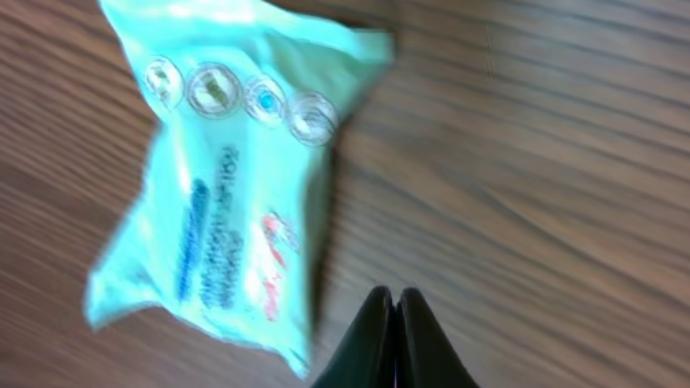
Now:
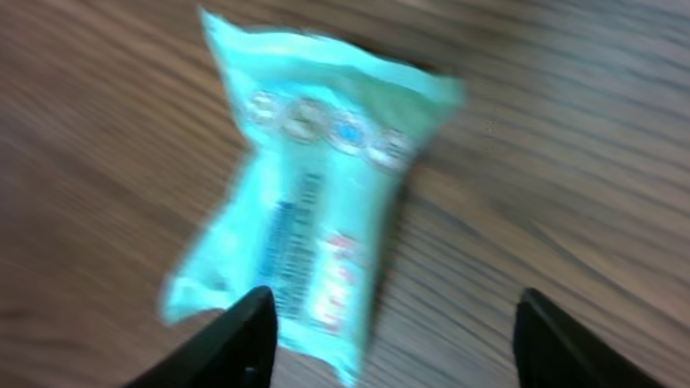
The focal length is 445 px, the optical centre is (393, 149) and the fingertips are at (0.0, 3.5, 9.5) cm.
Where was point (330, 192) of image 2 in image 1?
[252, 169]
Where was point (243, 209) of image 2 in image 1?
[157, 193]
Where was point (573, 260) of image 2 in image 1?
[526, 225]
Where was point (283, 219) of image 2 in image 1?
[201, 200]
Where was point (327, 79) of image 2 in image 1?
[234, 41]
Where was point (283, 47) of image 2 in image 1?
[179, 5]
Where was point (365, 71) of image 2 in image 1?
[277, 29]
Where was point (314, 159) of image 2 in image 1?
[232, 132]
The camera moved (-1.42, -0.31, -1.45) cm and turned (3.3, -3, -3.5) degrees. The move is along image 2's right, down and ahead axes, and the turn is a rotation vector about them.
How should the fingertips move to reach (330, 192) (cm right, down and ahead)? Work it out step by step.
In image 1: (252, 169)
Lens distortion: small
Corrected for the turn = (252, 169) rotated by (-3.3, 3, 3.5) degrees = (275, 186)
Disparity in x = 275 − 330 = -55 px
Pixels from centre = 275 − 393 = -118 px
Depth = (focal length × move right − pixels from centre × move ahead) ÷ disparity = (445 × (-1.42) − (-118) × (-1.45)) ÷ (-55) = (-631.9 − 171.1) ÷ (-55) = -803 ÷ (-55) = 14.6 cm
Right of the camera = (x − centre x) × depth ÷ focal length = (330 − 393) × 14.6 ÷ 445 = -2.1 cm
Down from the camera = (y − centre y) × depth ÷ focal length = (192 − 149) × 14.6 ÷ 445 = 1.4 cm
From the fingertips = (right, down, depth) − fingertips = (-2.1, 1.4, 14.6) − (0.0, 3.5, 9.5) = (-2.1, -2.1, 5.1) cm
Would the fingertips close on that exact spot? no
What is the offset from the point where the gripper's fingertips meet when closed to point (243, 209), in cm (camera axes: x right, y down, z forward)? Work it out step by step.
In image 1: (157, 193)
Lens distortion: small
Corrected for the turn = (157, 193) rotated by (-3.3, 3, 3.5) degrees = (182, 204)
Disparity in x = 182 − 243 = -61 px
Pixels from centre = 182 − 393 = -211 px
Depth = (focal length × move right − pixels from centre × move ahead) ÷ disparity = (445 × (-1.42) − (-211) × (-1.45)) ÷ (-61) = (-631.9 − 305.95) ÷ (-61) = -937.85 ÷ (-61) = 15.4 cm
Right of the camera = (x − centre x) × depth ÷ focal length = (243 − 393) × 15.4 ÷ 445 = -5.2 cm
Down from the camera = (y − centre y) × depth ÷ focal length = (209 − 149) × 15.4 ÷ 445 = 2.1 cm
From the fingertips = (right, down, depth) − fingertips = (-5.2, 2.1, 15.4) − (0.0, 3.5, 9.5) = (-5.2, -1.4, 5.9) cm
Would the fingertips close on that exact spot? no
